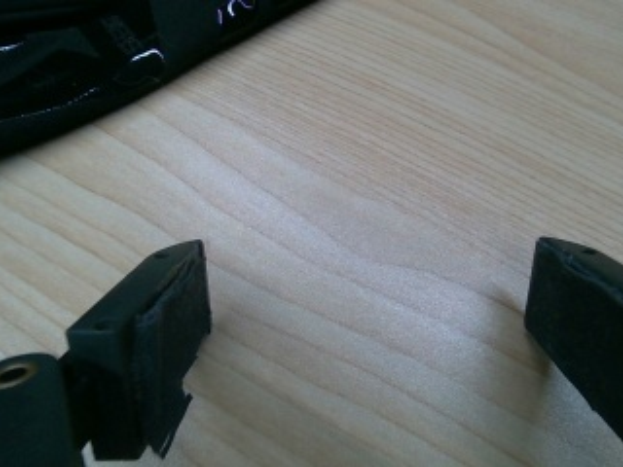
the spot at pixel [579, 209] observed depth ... 4.7 inches
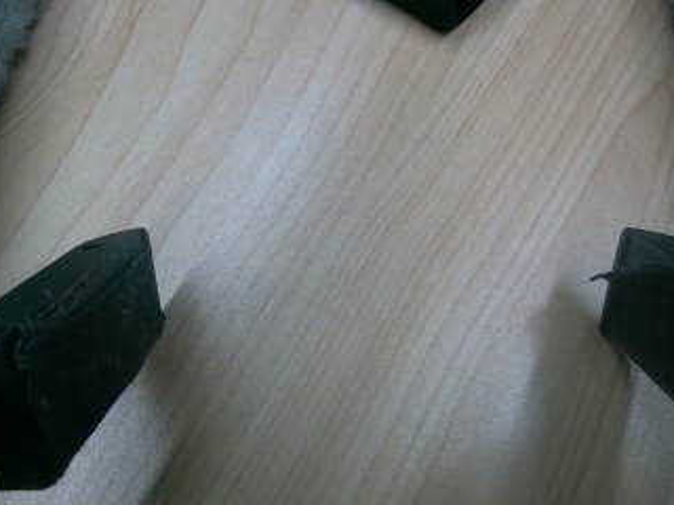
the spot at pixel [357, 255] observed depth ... 4.0 inches
